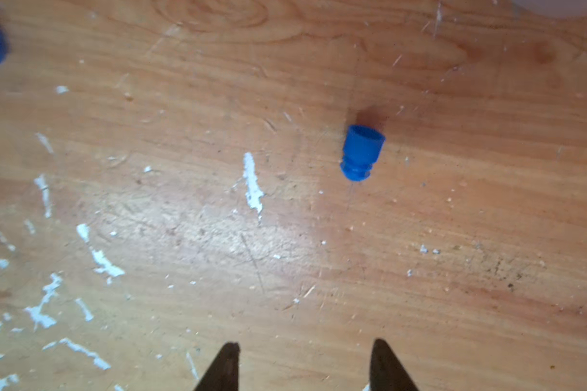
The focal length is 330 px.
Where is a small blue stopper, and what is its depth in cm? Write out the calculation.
Pixel: (366, 140)
Endpoints: (343, 149), (377, 159)
Apparent size = √((377 - 343)² + (159 - 149)²) = 35 px
True size ≈ 1.5 cm
Depth = focal length · true size / apparent size = 330 · 1.5 / 35 = 14.1 cm
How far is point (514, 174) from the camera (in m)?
0.152
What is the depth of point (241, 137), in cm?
14.9
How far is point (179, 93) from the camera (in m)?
0.143
